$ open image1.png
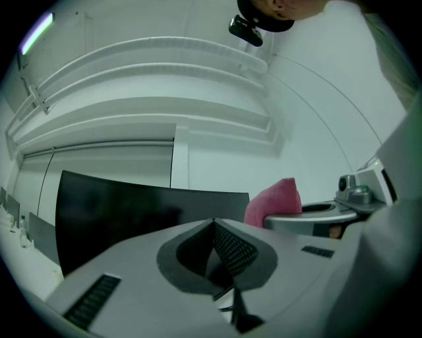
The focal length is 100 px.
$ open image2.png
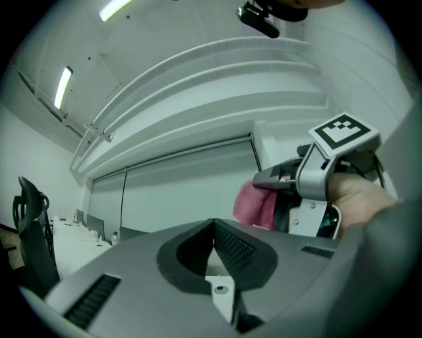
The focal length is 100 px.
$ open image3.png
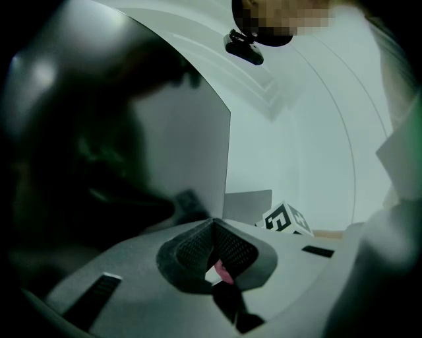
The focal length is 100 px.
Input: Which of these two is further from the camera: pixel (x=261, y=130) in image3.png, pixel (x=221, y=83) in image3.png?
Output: pixel (x=261, y=130) in image3.png
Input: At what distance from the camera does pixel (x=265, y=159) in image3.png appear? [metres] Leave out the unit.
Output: 0.565
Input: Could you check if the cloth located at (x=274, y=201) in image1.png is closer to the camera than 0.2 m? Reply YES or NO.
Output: YES
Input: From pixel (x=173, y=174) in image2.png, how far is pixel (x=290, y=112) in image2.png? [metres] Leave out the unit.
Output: 1.264
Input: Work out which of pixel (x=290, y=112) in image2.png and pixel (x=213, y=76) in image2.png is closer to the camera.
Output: pixel (x=213, y=76) in image2.png
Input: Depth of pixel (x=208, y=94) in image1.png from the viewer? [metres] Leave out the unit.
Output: 0.779
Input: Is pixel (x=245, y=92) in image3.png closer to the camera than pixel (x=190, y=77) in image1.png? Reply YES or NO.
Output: YES
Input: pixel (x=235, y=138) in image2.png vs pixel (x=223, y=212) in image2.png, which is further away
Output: pixel (x=235, y=138) in image2.png
